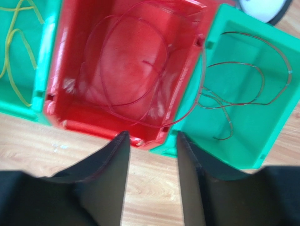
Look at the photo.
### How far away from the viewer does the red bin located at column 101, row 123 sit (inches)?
9.6 in.

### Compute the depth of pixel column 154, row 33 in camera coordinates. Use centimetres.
24.2 cm.

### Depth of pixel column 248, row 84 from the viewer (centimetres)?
27.0 cm.

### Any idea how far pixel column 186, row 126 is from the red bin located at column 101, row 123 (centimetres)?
12.3 cm.

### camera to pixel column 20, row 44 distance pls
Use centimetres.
23.4 cm.

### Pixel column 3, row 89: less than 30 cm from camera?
Yes.

